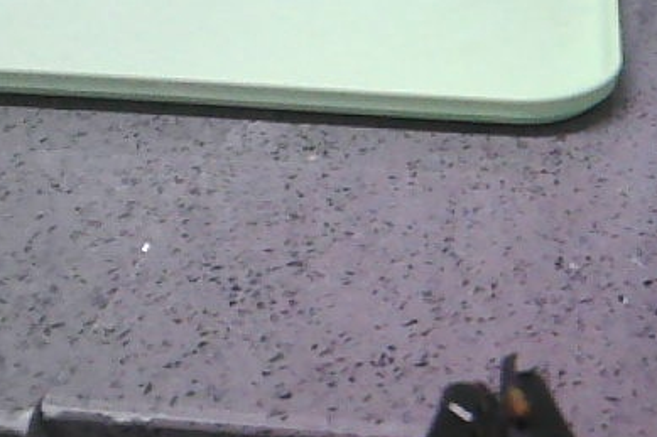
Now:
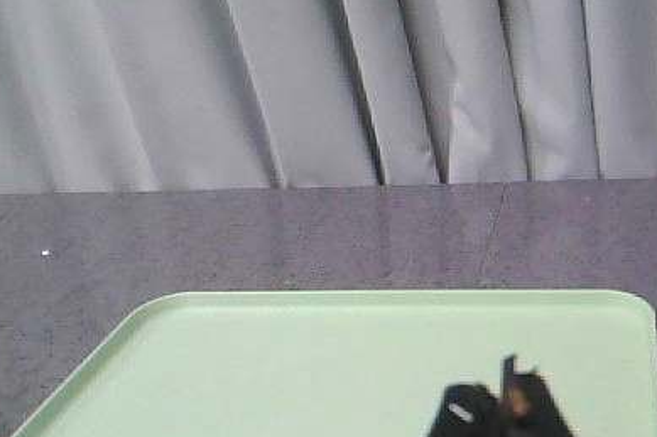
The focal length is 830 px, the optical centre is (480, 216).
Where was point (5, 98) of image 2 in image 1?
out of view
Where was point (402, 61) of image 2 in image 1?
out of view
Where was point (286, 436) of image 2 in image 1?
out of view
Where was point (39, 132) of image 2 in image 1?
out of view
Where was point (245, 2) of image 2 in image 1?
out of view
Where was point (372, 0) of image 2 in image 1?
out of view
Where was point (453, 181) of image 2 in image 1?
out of view
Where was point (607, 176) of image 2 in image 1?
out of view
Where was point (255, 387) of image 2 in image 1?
out of view
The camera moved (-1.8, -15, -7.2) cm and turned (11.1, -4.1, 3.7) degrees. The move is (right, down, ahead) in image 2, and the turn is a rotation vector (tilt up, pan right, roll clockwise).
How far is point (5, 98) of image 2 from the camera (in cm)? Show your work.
In image 1: out of view, so can't triangulate
Estimated depth: about 86.4 cm
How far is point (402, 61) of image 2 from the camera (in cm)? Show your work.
In image 1: out of view, so can't triangulate
Estimated depth: about 78.7 cm
